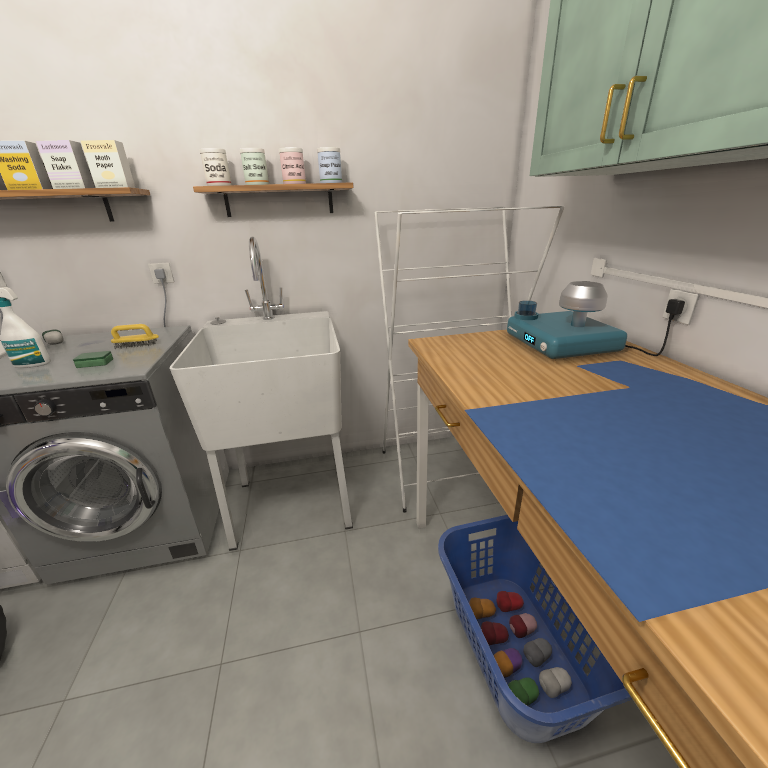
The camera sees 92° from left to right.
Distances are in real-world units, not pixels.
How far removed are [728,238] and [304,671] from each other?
1.692 metres

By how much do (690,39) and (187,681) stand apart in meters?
1.999

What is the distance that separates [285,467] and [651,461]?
1794 millimetres

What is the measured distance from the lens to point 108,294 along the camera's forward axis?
161.0 centimetres

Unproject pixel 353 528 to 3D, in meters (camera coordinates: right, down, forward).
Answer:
(-0.138, 0.654, 1.684)

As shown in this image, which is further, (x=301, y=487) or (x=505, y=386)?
(x=301, y=487)

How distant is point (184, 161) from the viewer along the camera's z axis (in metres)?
1.470

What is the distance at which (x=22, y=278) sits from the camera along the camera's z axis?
1523 millimetres

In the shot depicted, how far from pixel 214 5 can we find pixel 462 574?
222.0cm

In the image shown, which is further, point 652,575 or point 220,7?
point 220,7

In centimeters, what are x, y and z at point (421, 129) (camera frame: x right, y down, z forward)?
(16.0, -108.8, 159.0)

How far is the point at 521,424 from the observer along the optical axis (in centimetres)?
79.7

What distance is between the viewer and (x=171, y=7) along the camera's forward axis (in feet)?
4.214

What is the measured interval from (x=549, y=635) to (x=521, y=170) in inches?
74.20

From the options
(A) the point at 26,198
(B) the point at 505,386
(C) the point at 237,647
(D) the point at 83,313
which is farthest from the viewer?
(D) the point at 83,313

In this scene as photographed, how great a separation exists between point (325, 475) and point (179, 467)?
80.2 centimetres

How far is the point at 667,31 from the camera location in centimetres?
71.3

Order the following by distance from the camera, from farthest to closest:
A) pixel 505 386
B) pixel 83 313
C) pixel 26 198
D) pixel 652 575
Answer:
1. pixel 83 313
2. pixel 26 198
3. pixel 505 386
4. pixel 652 575

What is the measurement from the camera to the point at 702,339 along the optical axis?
1.004 meters

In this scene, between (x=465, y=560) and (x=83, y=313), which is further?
(x=83, y=313)

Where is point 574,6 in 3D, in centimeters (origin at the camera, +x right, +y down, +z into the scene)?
(47.5, -94.1, 92.7)

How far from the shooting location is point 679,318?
41.37 inches

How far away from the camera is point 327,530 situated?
1678 mm
